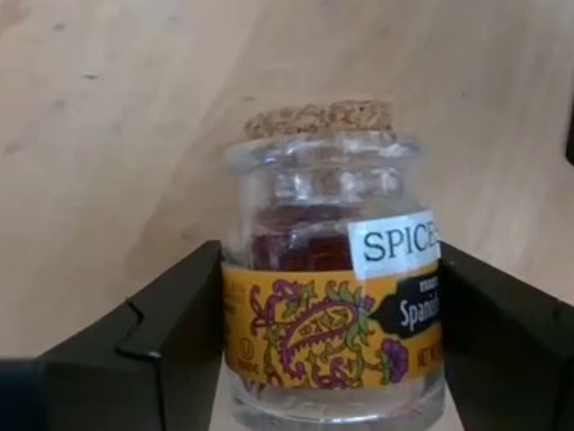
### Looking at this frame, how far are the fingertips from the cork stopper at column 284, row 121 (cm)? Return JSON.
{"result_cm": 3.4}

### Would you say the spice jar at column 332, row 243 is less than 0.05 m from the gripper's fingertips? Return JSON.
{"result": true}

